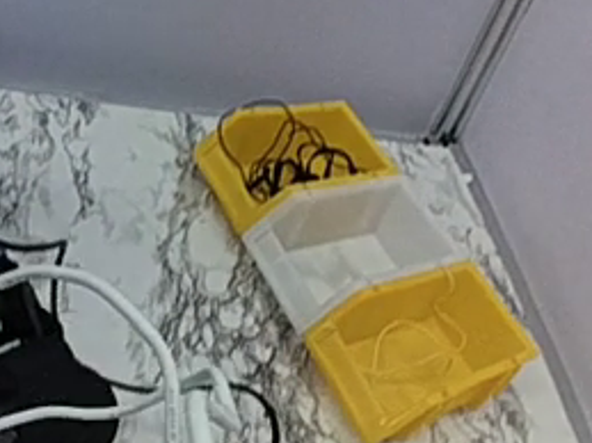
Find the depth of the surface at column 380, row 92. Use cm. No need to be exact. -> 104
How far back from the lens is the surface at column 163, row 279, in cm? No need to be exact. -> 71
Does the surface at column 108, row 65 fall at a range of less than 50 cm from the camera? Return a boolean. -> false
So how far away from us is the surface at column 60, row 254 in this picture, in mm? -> 689
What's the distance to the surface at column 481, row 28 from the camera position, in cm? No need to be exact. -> 99
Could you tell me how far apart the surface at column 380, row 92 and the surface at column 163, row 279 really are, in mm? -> 459
